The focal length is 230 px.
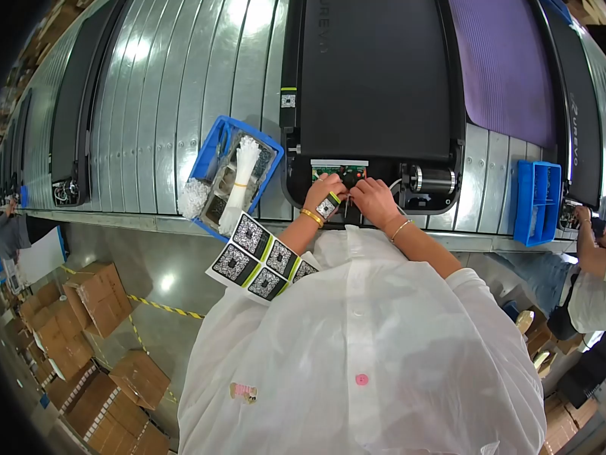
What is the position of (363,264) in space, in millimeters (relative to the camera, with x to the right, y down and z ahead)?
(85, 52, 323)

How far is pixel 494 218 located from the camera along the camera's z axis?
1.957ft

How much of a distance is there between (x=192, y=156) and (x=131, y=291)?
2.02 meters

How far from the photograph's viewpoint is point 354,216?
64.3cm

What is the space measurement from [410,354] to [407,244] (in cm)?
27.7

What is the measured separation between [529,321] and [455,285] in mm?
2096

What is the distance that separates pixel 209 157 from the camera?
1.953 ft

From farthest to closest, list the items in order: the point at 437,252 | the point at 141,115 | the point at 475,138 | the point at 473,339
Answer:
the point at 141,115, the point at 475,138, the point at 437,252, the point at 473,339

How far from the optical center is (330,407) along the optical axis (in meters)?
0.16

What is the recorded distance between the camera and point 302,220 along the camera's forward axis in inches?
19.67

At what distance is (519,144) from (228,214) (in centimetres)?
96.9

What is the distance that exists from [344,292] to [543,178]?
836mm

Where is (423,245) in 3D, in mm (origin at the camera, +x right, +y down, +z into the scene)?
(224, 34, 395)

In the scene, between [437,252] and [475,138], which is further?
[475,138]

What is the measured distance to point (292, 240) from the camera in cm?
46.9

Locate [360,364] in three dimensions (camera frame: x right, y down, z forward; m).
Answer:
(0.051, 0.129, 0.188)

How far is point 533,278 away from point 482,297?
33.18 inches

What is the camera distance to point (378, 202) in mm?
473

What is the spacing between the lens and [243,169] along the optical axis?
1.758ft

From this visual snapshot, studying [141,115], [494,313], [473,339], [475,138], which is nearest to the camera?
[473,339]

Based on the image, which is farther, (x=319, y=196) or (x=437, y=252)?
(x=319, y=196)

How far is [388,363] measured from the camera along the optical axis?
184 mm

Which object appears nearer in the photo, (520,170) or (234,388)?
(234,388)
